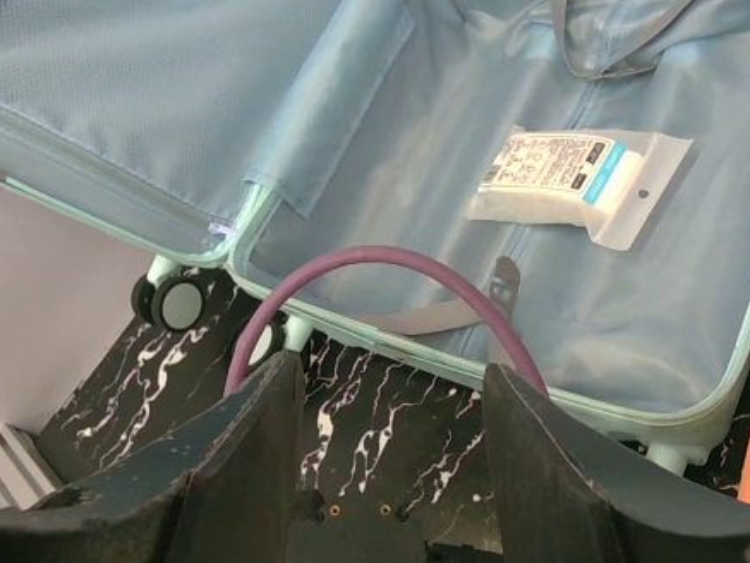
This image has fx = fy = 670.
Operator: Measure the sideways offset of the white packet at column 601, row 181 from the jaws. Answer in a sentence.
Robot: The TCP must translate sideways to align with the white packet at column 601, row 181, by 164 millimetres right.
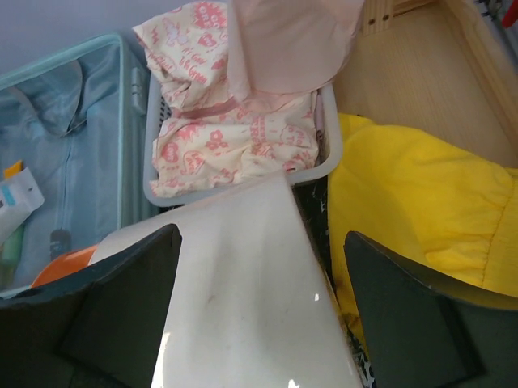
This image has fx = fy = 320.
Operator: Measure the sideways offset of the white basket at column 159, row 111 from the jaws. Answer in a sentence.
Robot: The TCP must translate sideways to align with the white basket at column 159, row 111, by 152 millimetres left.
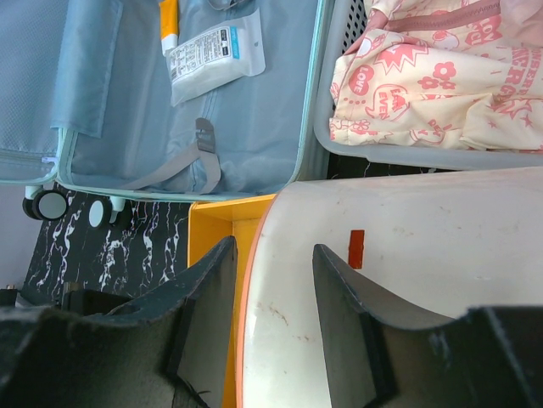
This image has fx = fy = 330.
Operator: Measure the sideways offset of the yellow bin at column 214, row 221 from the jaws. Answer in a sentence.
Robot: The TCP must translate sideways to align with the yellow bin at column 214, row 221, by 58 millimetres left.
